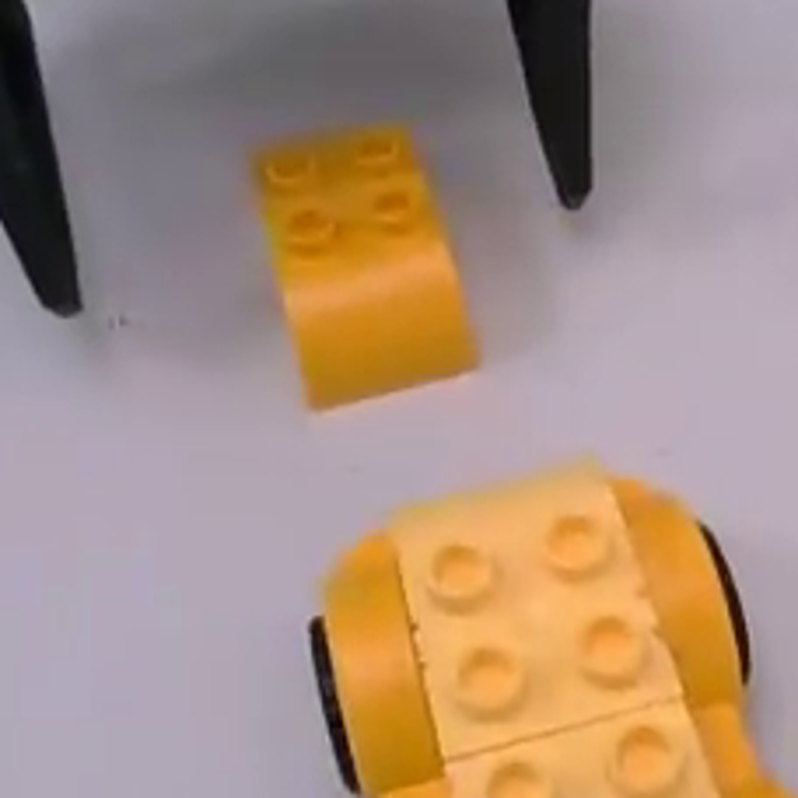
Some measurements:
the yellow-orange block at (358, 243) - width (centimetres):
3.0
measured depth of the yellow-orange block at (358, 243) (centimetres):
24.9
